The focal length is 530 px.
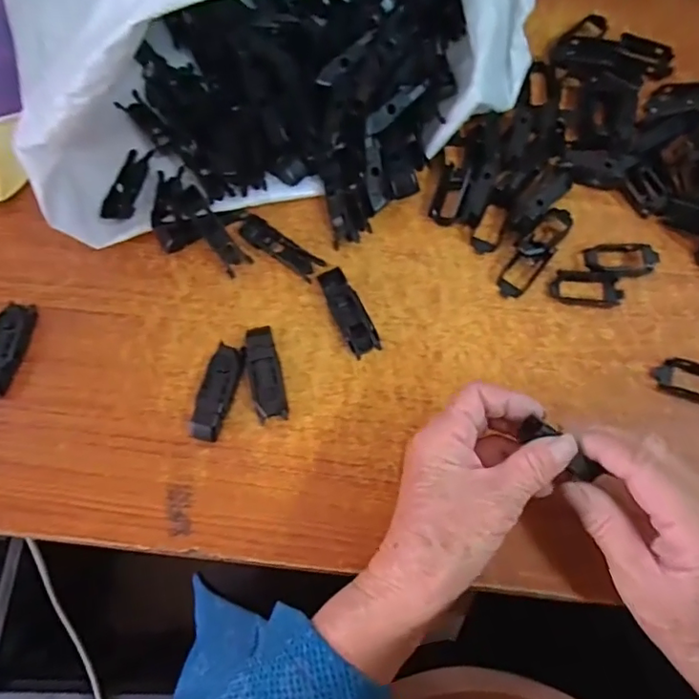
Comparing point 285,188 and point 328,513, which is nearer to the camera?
point 328,513

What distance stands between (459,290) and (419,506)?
0.176 m

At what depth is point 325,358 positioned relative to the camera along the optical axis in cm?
37.9

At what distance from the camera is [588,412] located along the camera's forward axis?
1.198 feet

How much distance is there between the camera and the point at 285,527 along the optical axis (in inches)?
13.76

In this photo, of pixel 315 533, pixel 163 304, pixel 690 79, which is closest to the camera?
pixel 315 533

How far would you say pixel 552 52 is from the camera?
1.401 feet

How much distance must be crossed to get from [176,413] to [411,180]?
0.764ft

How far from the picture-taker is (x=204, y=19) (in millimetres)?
434

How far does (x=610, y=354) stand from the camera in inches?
14.68

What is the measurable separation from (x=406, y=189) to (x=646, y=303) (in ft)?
0.629

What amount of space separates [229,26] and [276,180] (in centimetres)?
12.5

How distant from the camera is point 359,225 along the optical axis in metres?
0.392

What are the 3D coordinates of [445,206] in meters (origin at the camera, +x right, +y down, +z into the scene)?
(0.073, -0.109, 0.405)

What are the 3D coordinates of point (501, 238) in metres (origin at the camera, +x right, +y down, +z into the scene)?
(0.113, -0.083, 0.396)

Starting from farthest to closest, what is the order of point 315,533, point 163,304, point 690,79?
point 690,79
point 163,304
point 315,533

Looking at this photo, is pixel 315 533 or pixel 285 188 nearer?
pixel 315 533

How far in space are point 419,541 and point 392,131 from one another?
11.38 inches

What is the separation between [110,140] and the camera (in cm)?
41.0

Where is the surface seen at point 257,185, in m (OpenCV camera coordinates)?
(-0.068, -0.121, 0.394)

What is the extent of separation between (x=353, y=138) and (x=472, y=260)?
12.7 centimetres

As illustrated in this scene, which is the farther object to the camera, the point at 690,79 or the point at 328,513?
the point at 690,79

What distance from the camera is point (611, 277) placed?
0.381 m
